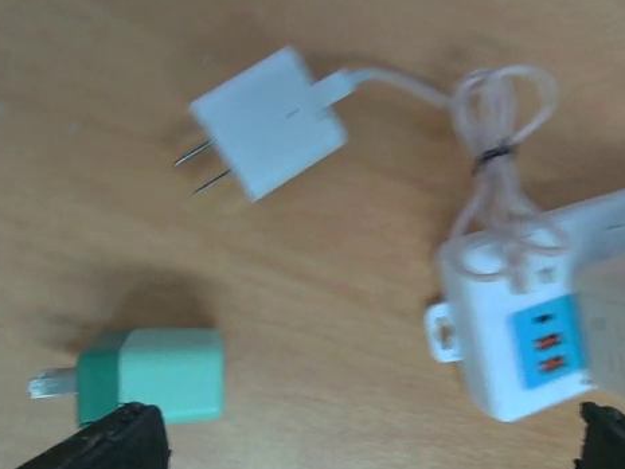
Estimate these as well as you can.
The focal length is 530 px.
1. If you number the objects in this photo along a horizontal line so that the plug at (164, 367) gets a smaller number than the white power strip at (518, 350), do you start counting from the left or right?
left
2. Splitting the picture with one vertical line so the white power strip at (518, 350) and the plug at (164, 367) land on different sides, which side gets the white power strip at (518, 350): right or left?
right
